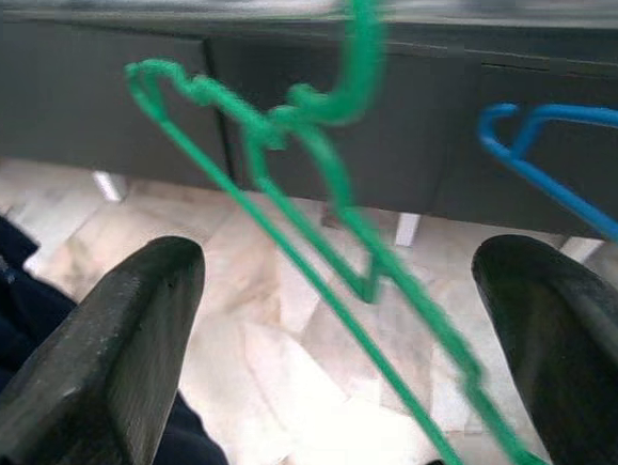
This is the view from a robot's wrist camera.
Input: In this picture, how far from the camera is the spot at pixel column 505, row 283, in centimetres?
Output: 8.5 centimetres
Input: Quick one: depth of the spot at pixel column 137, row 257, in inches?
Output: 3.3 inches
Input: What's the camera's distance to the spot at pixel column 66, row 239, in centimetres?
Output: 102.0 centimetres
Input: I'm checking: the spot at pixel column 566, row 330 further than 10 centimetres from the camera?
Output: no
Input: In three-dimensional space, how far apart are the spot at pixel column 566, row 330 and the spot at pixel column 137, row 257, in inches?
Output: 3.0 inches
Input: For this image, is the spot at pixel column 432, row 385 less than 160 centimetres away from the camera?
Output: yes
